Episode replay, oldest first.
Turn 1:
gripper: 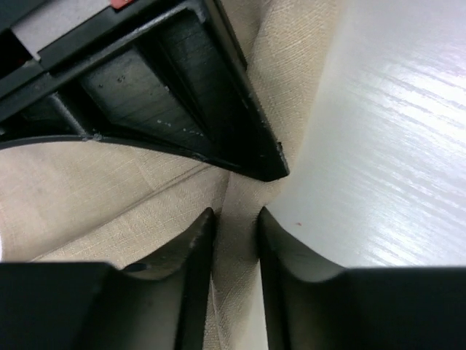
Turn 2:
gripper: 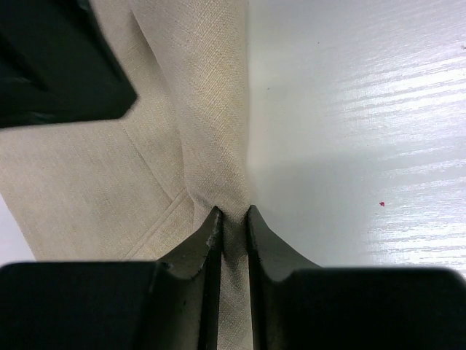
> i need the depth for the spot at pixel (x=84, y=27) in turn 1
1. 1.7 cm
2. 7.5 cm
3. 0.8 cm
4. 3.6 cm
2
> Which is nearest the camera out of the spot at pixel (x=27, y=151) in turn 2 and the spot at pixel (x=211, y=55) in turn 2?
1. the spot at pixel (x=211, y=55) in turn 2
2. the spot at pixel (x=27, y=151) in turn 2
1
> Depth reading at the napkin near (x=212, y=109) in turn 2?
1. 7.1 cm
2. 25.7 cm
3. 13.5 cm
3
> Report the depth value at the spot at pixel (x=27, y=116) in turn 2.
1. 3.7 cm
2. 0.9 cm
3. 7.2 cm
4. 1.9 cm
3
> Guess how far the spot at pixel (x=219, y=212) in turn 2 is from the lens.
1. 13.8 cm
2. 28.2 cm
1
